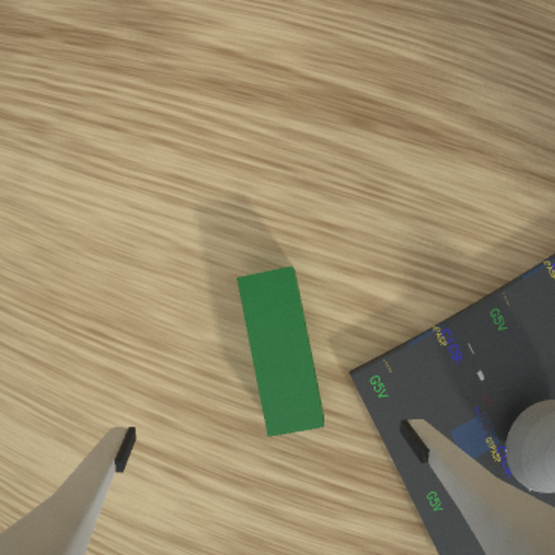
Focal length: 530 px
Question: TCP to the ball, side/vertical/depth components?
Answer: Right by 11.9 centimetres, down by 3.0 centimetres and forward by 2.7 centimetres.

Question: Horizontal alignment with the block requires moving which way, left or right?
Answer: Right.

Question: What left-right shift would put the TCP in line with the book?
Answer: Right by 13.6 centimetres.

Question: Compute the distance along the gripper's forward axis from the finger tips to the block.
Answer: 8.3 centimetres.

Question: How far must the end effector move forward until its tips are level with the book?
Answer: 7.3 centimetres.

